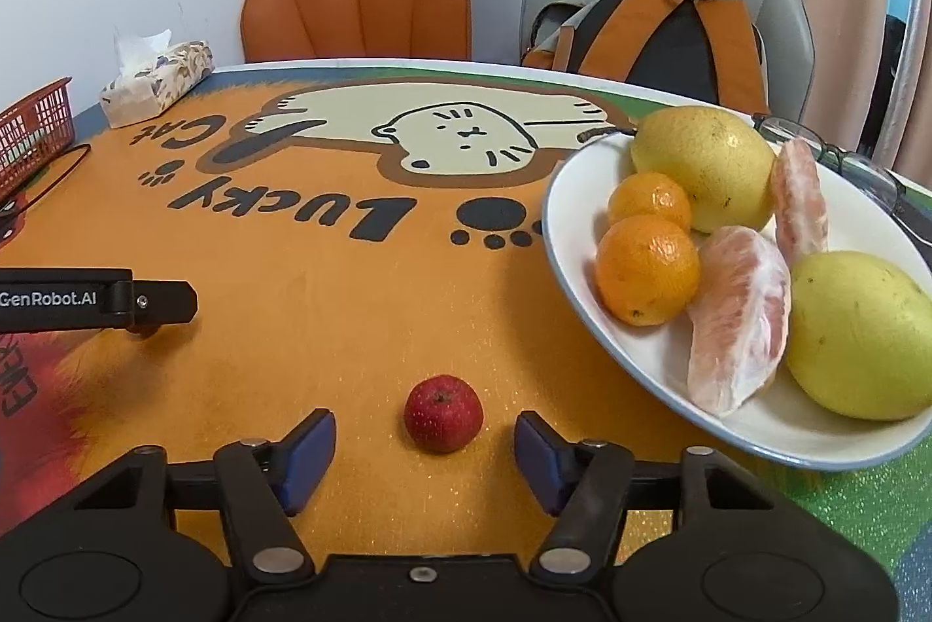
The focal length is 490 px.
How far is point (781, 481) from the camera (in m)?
0.13
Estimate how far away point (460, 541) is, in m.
0.14
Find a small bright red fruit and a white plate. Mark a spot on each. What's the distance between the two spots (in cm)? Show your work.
Small bright red fruit: pixel (443, 406), depth ~ 15.6 cm
White plate: pixel (781, 424), depth ~ 14.1 cm
Difference across the image ~ 12.7 cm
Depth difference = 15.6 - 14.1 = 1.5 cm
Total distance = sqrt(difference across the image**2 + depth difference**2) = sqrt(12.7**2 + 1.5**2) = 12.8 cm
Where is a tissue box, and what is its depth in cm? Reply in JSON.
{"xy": [141, 96], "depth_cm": 44.8}
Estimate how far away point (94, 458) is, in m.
0.17
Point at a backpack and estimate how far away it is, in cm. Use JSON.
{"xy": [668, 40], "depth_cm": 51.7}
